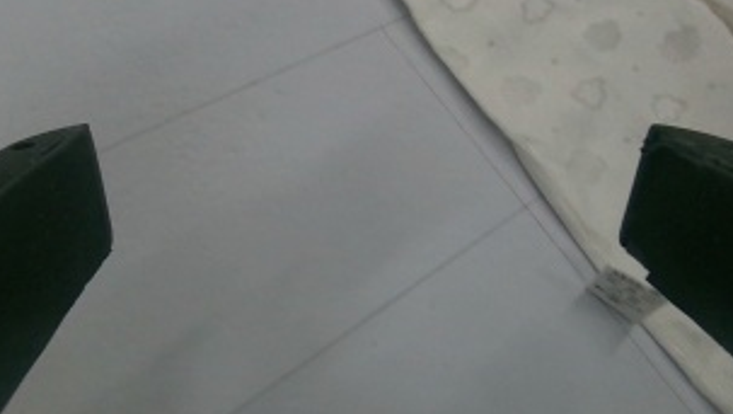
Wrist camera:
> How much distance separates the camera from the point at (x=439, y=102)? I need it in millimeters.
207 millimeters
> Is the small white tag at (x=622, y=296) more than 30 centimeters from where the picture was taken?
No
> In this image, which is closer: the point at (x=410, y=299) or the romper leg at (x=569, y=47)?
The point at (x=410, y=299)
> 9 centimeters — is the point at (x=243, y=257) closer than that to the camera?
No
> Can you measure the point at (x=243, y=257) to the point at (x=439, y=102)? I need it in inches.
3.8 inches
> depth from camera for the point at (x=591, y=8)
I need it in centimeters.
23.8 centimeters
